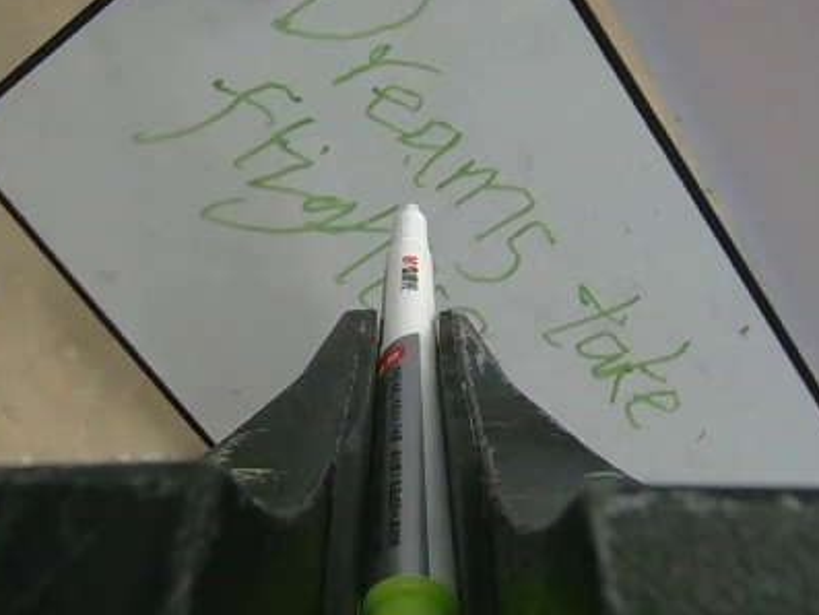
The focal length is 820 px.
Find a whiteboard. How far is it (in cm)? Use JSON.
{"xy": [217, 139], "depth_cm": 39.0}
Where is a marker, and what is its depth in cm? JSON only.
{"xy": [409, 603], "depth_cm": 7.7}
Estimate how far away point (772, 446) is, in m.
0.418
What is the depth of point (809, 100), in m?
0.725
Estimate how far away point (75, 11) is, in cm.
60.5
